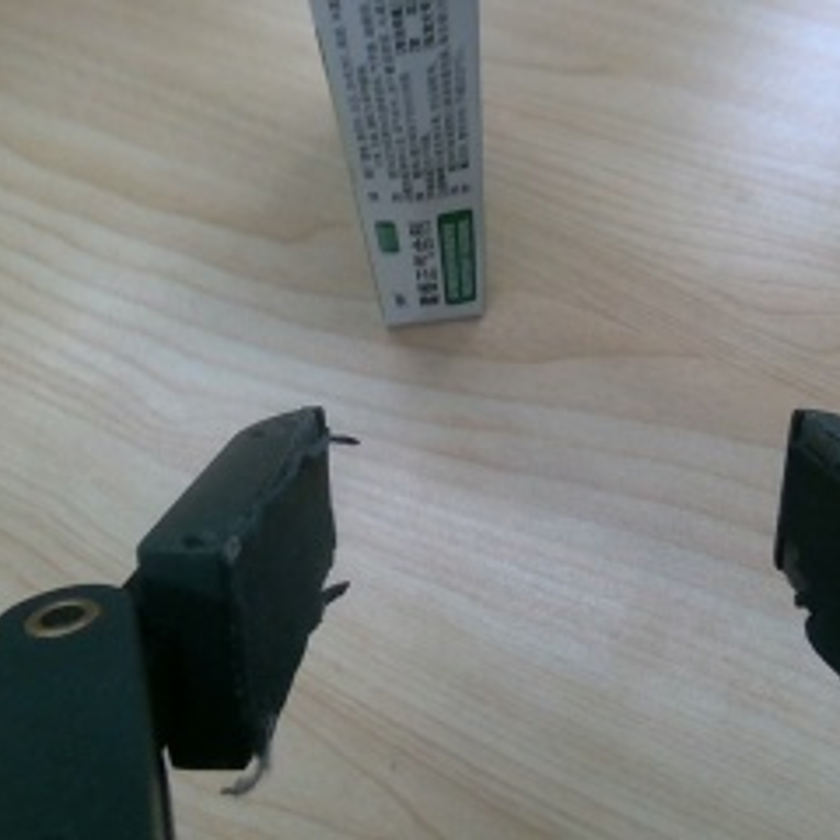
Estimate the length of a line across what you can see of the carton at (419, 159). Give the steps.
Physical span: about 2.7 cm
Edges: (348, 164), (481, 156)
Apparent span = sqrt((481 - 348)^2 + (164 - 156)^2) = 133 px
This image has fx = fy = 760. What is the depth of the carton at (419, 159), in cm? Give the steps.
Distance = focal length * physical span / apparent span = 760 * 2.7 / 133 = 15.4 cm
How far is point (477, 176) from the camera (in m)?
0.162
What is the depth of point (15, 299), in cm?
20.9
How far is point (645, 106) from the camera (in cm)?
24.8
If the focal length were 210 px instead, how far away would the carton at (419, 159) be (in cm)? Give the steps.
Distance = focal length * physical span / apparent span = 210 * 2.7 / 133 = 4.3 cm
